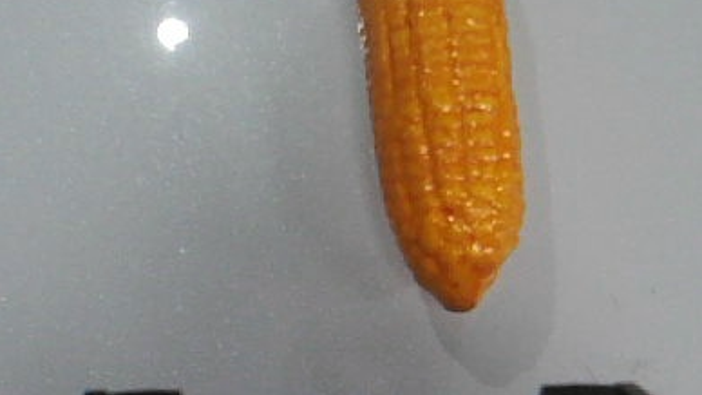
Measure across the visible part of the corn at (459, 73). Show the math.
Actual size ~ 3.7 cm
Edges: (370, 83), (509, 69)
Size in pixels = sqrt((509 - 370)**2 + (83 - 69)**2) = 140 px
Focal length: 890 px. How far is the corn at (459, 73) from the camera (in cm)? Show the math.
Depth = focal length * actual size / size in pixels = 890 * 3.7 / 140 = 23.5 cm
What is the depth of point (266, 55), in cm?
28.6
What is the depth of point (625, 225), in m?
0.26
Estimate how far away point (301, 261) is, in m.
0.26
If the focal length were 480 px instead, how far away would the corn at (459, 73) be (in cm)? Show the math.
Depth = focal length * actual size / size in pixels = 480 * 3.7 / 140 = 12.7 cm
